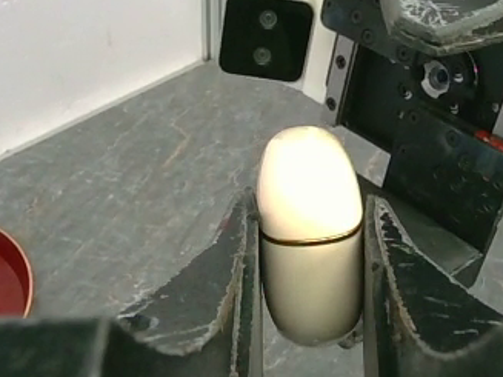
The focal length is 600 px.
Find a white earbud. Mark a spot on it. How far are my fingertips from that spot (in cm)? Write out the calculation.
Where the fingertips would meet: at (322, 212), depth ≈ 14.9 cm
White earbud: at (311, 206), depth ≈ 12.5 cm
Forward = object depth - fingertip depth = 12.5 - 14.9 = -2.4 cm
Right of the fingertips ≈ -0.2 cm
Down from the fingertips ≈ -0.4 cm
Total distance = sqrt(forward^2 + right^2 + down^2) = sqrt((-2.4)^2 + (-0.2)^2 + (-0.4)^2) = 2.4 cm
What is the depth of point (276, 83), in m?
0.982
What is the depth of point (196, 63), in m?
1.061
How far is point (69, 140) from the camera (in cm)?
78.6
